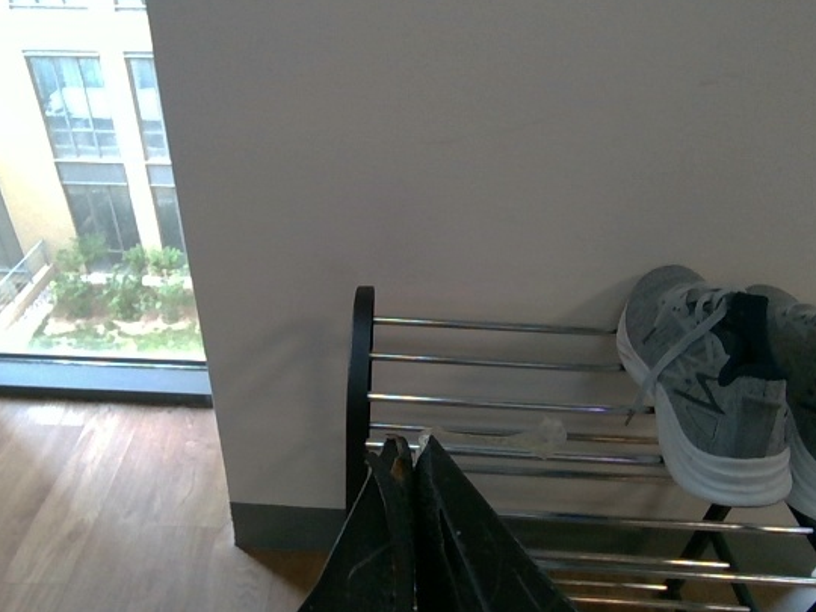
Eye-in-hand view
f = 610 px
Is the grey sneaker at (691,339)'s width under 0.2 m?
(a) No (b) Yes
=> b
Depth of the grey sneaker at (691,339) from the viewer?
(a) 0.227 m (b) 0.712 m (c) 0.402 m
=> c
